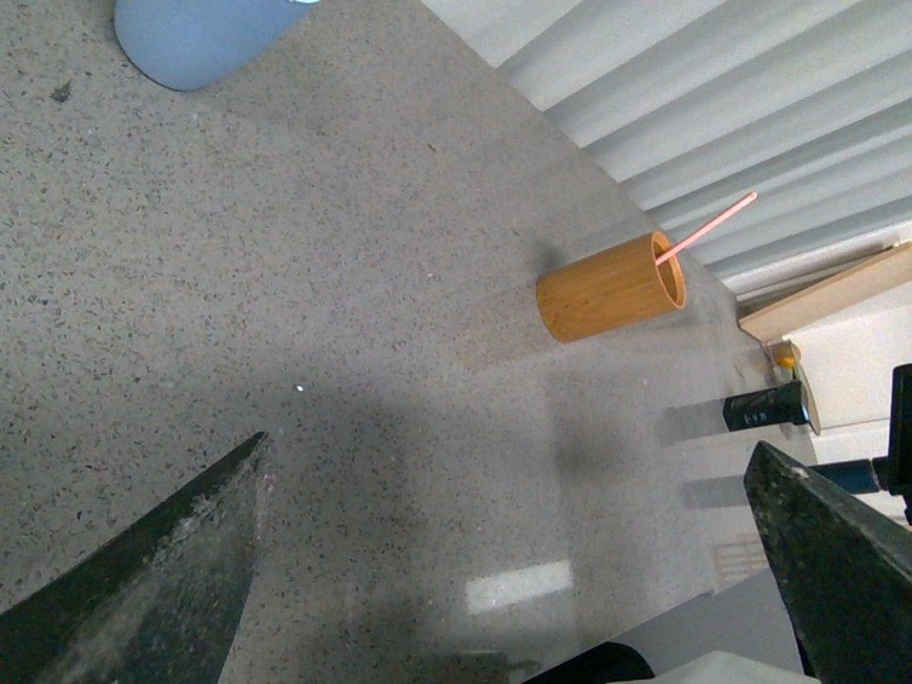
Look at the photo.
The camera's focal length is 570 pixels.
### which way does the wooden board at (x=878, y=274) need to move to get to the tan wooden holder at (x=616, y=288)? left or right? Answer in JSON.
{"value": "left"}

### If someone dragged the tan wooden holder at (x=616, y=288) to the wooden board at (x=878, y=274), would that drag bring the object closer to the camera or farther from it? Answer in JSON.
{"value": "farther"}

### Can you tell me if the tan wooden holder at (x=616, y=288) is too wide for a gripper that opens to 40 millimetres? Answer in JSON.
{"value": true}

